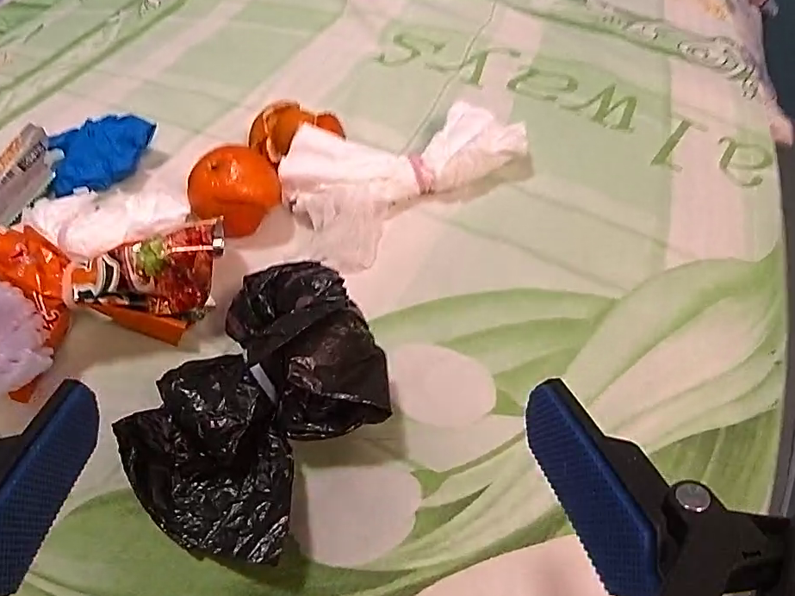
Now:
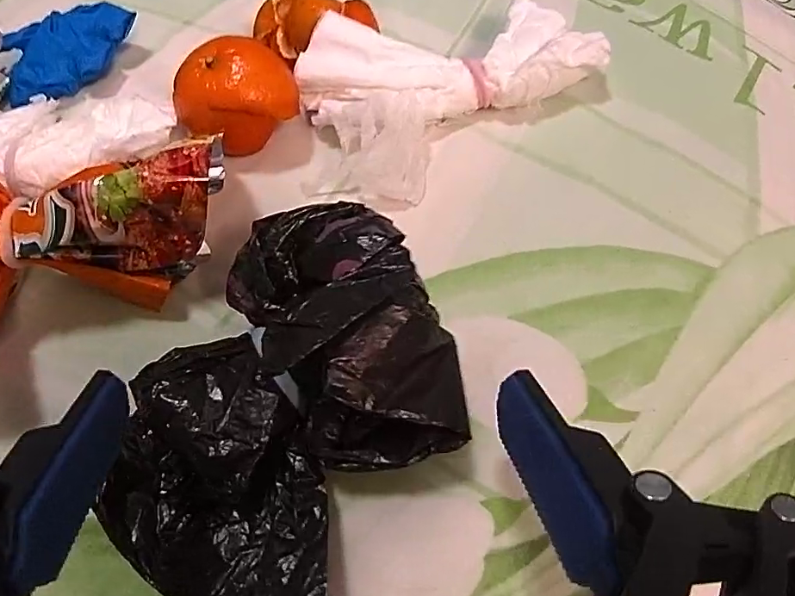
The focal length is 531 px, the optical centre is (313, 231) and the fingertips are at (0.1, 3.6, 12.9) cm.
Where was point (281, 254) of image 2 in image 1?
[262, 297]
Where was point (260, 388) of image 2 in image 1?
[246, 384]
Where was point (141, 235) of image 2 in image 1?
[166, 287]
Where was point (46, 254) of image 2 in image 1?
[97, 299]
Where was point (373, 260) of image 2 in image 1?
[321, 295]
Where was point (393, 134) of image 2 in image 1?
[349, 216]
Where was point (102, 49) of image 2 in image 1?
[131, 153]
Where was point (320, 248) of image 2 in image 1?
[288, 290]
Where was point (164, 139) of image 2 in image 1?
[181, 222]
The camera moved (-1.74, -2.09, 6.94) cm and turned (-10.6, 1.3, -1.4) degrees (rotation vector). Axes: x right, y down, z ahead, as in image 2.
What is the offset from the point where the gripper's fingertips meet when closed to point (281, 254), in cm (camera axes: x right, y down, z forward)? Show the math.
Same point in image 1: (262, 297)
Lens distortion: small
Corrected for the turn = (262, 297) rotated by (10.6, -1.3, 1.4) degrees = (250, 197)
Parallax in y = 197 − 254 = -57 px
Pixels from centre = 197 − 231 = -34 px
Depth = (focal length × move down − pixels from centre × move ahead) ÷ parallax = (531 × (-2.09) − (-34) × 6.94) ÷ (-57) = (-1109.79 − (-235.96)) ÷ (-57) = -873.83 ÷ (-57) = 15.3 cm
Right of the camera = (x − centre x) × depth ÷ focal length = (281 − 313) × 15.3 ÷ 531 = -0.9 cm
Down from the camera = (y − centre y) × depth ÷ focal length = (254 − 231) × 15.3 ÷ 531 = 0.7 cm
Offset = (right, down, depth) − fingertips = (-0.9, 0.7, 15.3) − (0.1, 3.6, 12.9) = (-1.0, -2.9, 2.4) cm
Between the fingers? no
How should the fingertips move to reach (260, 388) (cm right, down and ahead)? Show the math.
Same point in image 1: (246, 384)
Lens distortion: small
Corrected for the turn = (246, 384) rotated by (10.6, -1.3, 1.4) degrees = (234, 280)
Parallax in y = 280 − 388 = -108 px
Pixels from centre = 280 − 231 = 49 px
Depth = (focal length × move down − pixels from centre × move ahead) ÷ parallax = (531 × (-2.09) − 49 × 6.94) ÷ (-108) = (-1109.79 − 340.06) ÷ (-108) = -1449.85 ÷ (-108) = 13.4 cm
Right of the camera ≈ -1.4 cm
Down from the camera ≈ 4.1 cm
Offset = (right, down, depth) − fingertips = (-1.4, 4.1, 13.4) − (0.1, 3.6, 12.9) = (-1.5, 0.5, 0.5) cm
Between the fingers? yes
